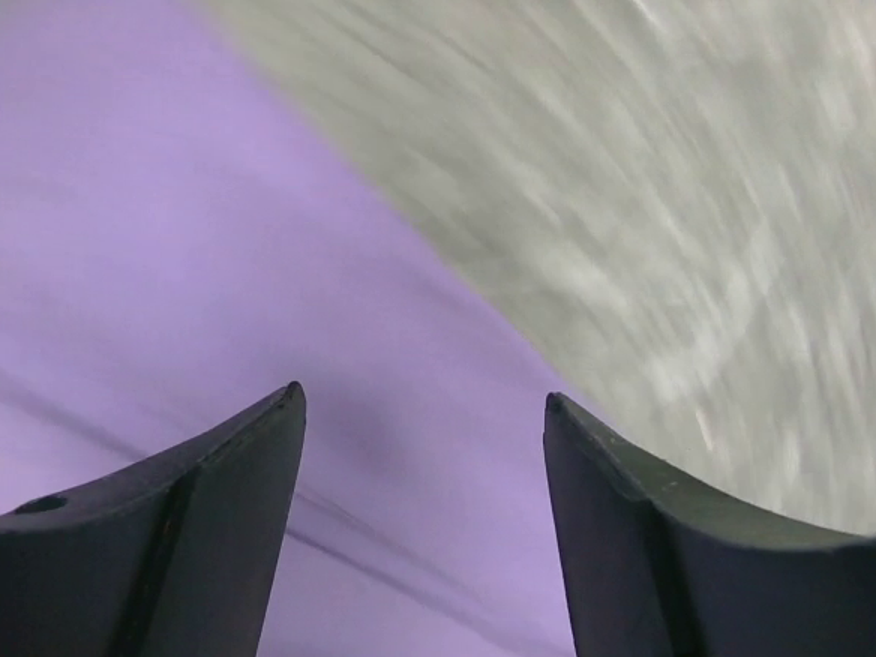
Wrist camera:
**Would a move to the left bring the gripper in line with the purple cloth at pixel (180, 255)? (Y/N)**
Y

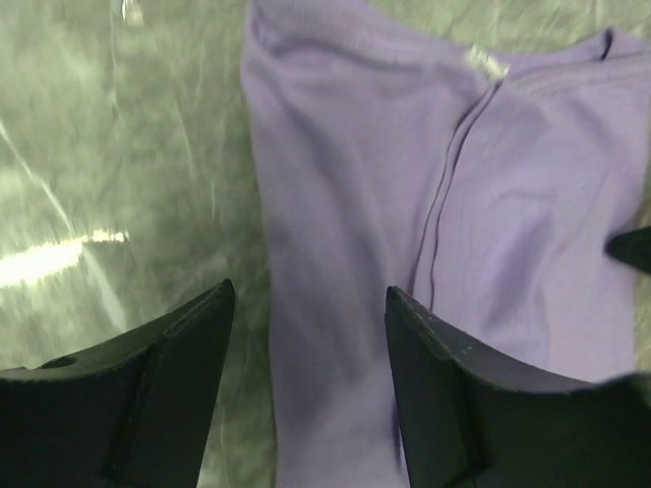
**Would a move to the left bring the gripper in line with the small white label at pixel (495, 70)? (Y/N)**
N

